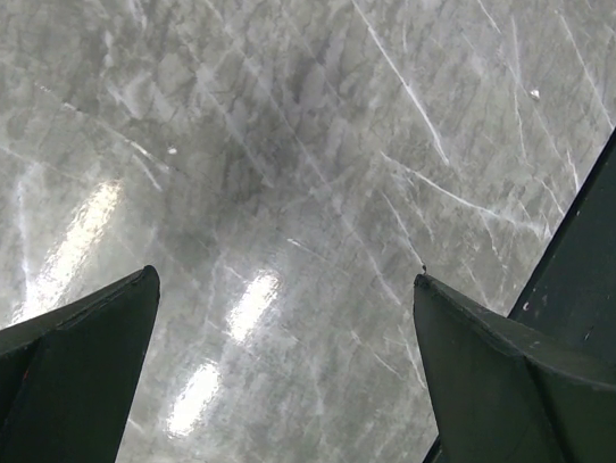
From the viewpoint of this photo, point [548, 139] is 0.31 metres away.
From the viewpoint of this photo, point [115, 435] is 0.12 metres away.
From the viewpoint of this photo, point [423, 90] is 0.28 metres away.
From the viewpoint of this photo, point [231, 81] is 0.25 metres away.
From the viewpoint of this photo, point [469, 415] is 0.10 metres away.
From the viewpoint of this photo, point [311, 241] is 0.28 metres away.
